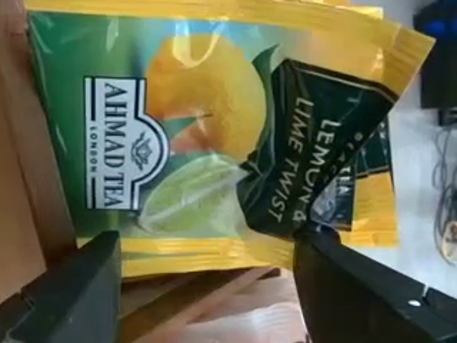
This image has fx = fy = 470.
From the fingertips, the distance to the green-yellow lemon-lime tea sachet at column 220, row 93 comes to 3.8 cm.
